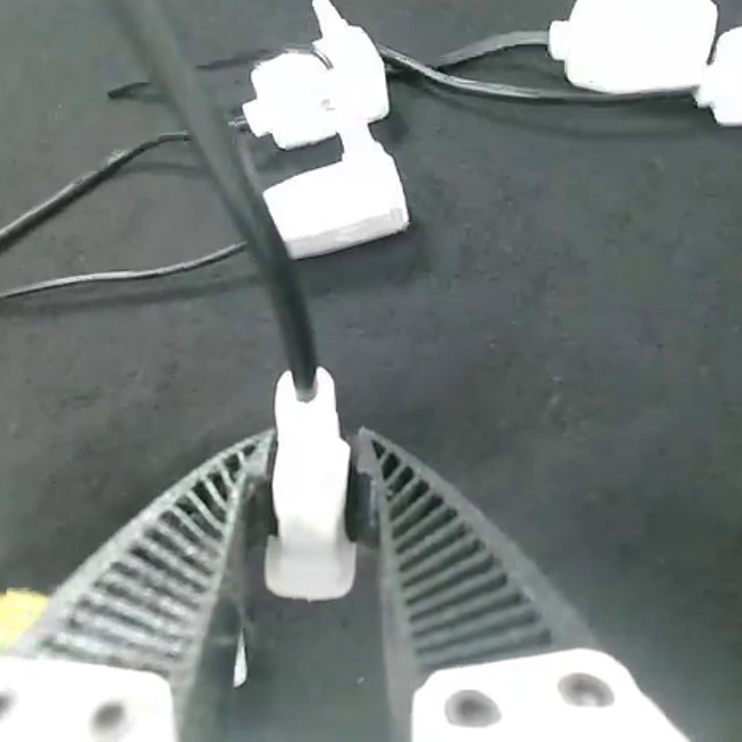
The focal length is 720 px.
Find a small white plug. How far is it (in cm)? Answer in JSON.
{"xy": [309, 552], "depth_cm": 12.7}
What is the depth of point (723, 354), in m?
0.232
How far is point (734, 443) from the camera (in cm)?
22.0
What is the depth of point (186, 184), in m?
0.298
